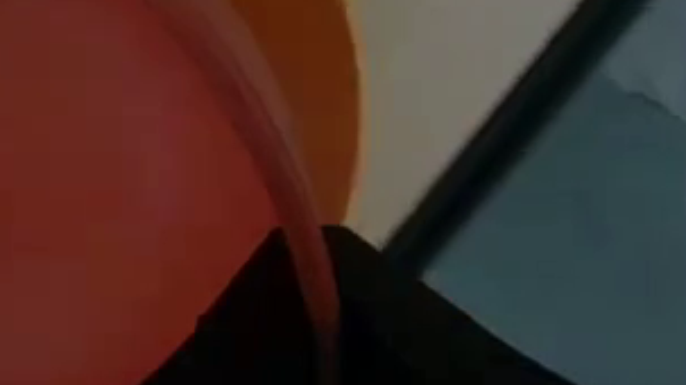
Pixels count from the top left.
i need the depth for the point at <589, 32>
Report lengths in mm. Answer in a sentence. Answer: The point at <589, 32> appears at a camera distance of 233 mm.
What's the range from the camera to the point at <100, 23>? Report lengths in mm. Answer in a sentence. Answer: The distance from the camera to the point at <100, 23> is 114 mm.
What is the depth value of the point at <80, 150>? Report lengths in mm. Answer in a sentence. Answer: In camera coordinates, the point at <80, 150> has a depth of 126 mm.
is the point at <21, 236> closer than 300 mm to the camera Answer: yes
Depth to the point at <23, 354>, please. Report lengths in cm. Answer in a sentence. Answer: Relative to the camera, the point at <23, 354> sits at a depth of 13.8 cm.
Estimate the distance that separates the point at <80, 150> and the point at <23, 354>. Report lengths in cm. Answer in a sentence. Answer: The 3D distance between the point at <80, 150> and the point at <23, 354> comes to 4.4 cm.
